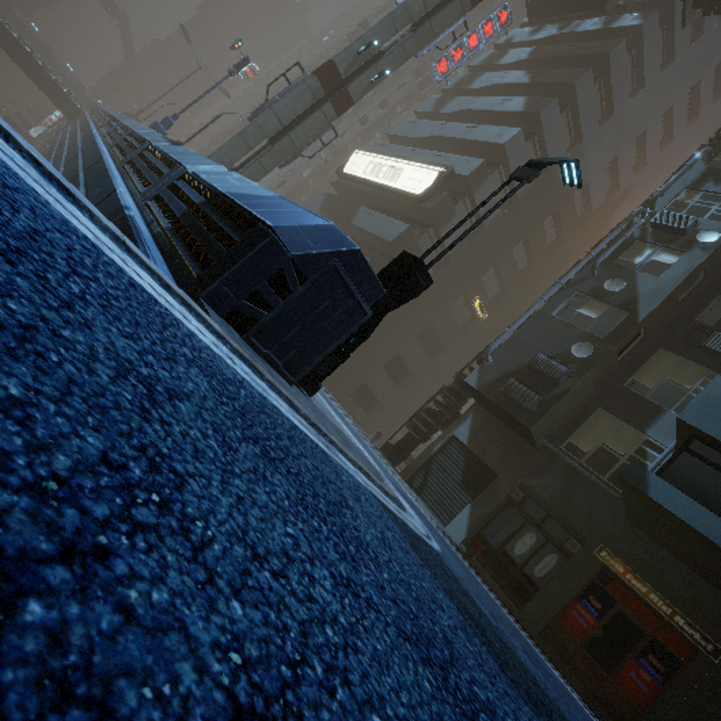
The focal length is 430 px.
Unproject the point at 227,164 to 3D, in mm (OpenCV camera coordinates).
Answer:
(-5961, -8774, 18756)

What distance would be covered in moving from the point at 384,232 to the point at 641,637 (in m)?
20.5

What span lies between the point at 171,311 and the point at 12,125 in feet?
215

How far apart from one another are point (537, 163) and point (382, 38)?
1631 cm

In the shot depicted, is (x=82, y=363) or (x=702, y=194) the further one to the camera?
(x=702, y=194)

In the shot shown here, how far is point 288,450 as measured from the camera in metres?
2.93

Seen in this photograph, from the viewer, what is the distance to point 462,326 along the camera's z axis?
3146cm

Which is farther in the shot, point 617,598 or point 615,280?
point 615,280

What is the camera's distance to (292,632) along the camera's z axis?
1.21 metres

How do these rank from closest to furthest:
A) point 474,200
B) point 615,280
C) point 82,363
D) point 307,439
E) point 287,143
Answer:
point 82,363, point 307,439, point 615,280, point 287,143, point 474,200

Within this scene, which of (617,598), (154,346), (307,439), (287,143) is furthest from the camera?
(287,143)

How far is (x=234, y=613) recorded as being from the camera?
3.43 feet

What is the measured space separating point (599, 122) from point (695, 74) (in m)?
9.57

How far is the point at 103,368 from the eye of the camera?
1.40 meters

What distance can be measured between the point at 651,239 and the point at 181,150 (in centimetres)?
1639

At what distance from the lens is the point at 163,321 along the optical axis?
2600mm

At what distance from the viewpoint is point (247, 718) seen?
0.84m

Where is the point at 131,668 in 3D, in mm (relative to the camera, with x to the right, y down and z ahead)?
(-357, 474, 698)

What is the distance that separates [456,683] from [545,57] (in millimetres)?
36979

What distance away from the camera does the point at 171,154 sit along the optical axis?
11680mm

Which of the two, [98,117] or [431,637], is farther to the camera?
[98,117]

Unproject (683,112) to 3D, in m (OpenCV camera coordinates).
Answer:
(24.06, -18.63, 31.73)

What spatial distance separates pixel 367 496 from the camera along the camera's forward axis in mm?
4609
